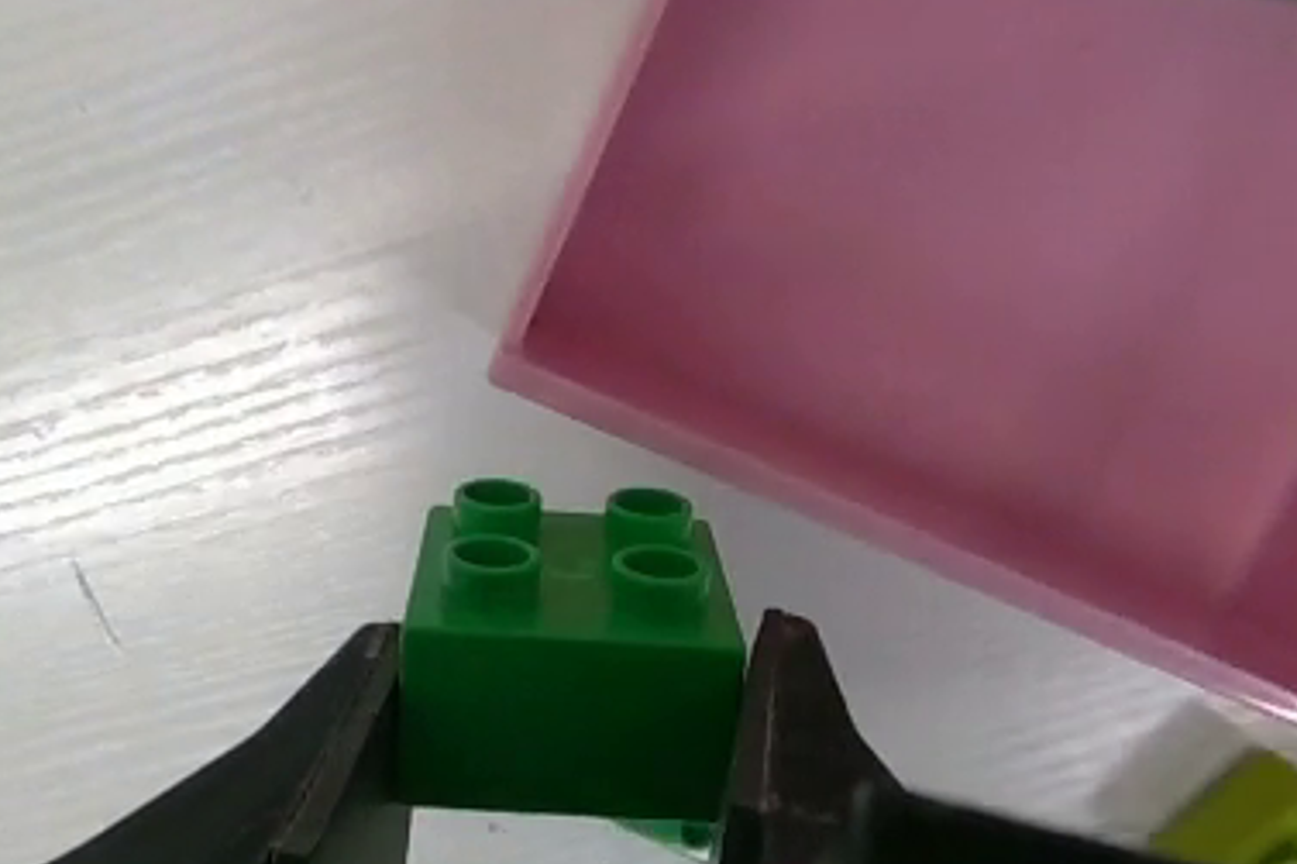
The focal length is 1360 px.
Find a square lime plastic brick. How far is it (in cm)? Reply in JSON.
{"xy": [569, 648], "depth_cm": 12.8}
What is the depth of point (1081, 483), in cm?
24.3
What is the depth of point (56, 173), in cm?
23.1
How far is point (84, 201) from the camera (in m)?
0.232
